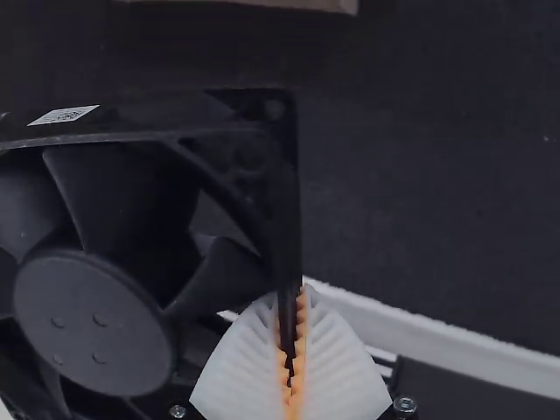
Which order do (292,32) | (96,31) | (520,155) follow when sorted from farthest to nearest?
(96,31)
(292,32)
(520,155)

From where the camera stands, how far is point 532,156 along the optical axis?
10.00 inches

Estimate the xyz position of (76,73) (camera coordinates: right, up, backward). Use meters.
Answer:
(-0.179, 0.126, -0.357)

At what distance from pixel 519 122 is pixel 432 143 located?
58mm

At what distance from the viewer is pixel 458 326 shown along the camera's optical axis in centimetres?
30.1

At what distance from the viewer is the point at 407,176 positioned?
0.943 feet

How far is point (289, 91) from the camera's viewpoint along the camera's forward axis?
0.30 m

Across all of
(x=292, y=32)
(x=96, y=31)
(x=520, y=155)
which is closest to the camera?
(x=520, y=155)

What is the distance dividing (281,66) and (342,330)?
8.49 inches

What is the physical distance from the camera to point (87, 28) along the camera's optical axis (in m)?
0.34

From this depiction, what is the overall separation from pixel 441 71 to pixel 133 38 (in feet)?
0.74

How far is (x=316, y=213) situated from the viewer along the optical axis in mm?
315

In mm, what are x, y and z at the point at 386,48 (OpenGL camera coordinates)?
(60, 104, -270)

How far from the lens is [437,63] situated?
0.26m

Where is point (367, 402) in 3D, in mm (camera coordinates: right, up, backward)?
(19, -43, -106)

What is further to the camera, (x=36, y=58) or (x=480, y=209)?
(x=36, y=58)

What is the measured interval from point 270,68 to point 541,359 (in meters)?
0.28

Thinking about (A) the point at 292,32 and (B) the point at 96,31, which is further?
(B) the point at 96,31

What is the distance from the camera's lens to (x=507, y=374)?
296 mm

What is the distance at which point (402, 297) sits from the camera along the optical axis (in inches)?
12.21

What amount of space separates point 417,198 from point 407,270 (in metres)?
0.05

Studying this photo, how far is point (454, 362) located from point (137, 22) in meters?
0.34
